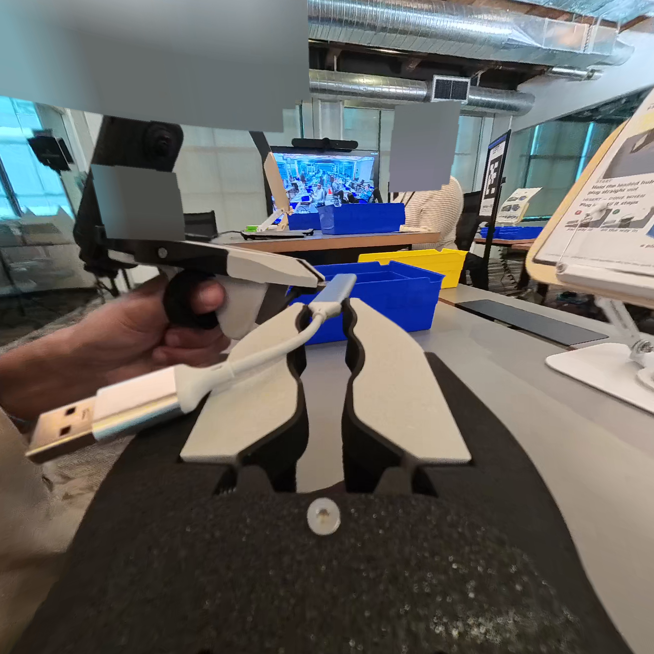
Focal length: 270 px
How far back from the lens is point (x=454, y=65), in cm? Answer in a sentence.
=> The z-distance from the camera to point (x=454, y=65) is 439.8 cm.
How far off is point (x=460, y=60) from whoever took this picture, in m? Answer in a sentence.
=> The estimated depth of point (x=460, y=60) from the camera is 4.135 m.
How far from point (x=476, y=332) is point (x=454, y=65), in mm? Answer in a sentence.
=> Measured in 3D, the distance from point (x=454, y=65) to point (x=476, y=332) is 6000 mm.
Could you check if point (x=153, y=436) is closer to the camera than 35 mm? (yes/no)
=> no
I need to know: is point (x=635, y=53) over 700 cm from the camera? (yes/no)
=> no
